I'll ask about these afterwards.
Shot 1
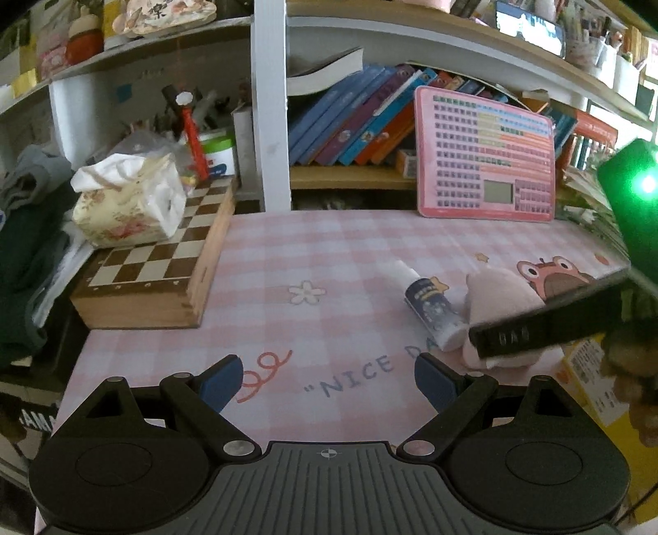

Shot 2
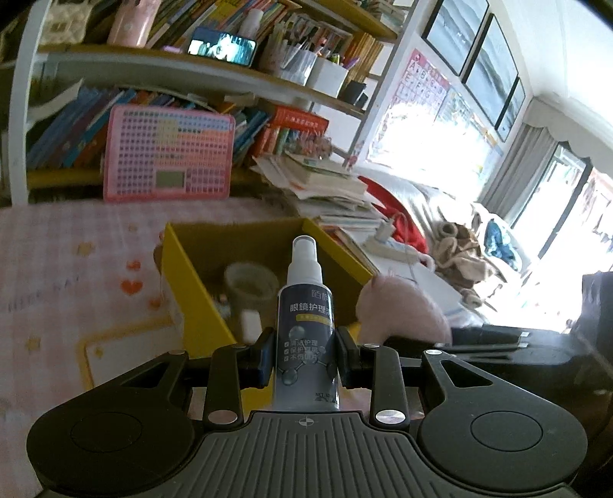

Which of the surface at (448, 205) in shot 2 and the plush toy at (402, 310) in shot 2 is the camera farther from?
The surface at (448, 205) in shot 2.
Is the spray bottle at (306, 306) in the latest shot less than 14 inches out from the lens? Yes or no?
Yes.
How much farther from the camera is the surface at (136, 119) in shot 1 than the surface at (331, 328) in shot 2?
16.1 inches.
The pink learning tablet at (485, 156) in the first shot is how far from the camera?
17.5 inches.
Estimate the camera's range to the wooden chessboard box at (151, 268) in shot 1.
10.6 inches.
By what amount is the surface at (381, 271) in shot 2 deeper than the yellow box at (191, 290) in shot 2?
15.0 inches.
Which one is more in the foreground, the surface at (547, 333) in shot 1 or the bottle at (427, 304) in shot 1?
The surface at (547, 333) in shot 1.
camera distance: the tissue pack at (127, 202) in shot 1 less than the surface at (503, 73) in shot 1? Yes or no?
Yes.
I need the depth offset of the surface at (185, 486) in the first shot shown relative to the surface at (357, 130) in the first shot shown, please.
-16.9 inches.
